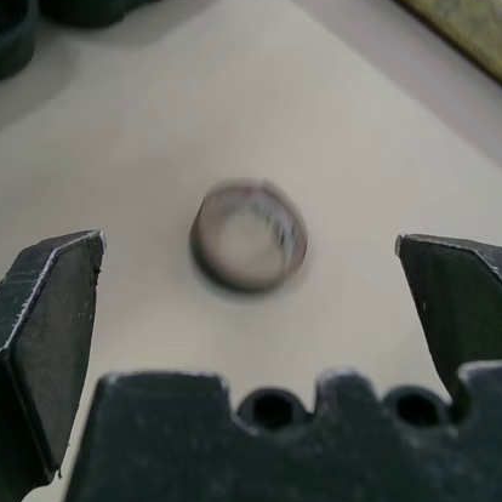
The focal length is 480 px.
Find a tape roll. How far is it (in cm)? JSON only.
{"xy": [247, 232], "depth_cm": 22.8}
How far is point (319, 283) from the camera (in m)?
0.225
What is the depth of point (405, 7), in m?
0.378
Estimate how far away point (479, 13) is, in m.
0.356
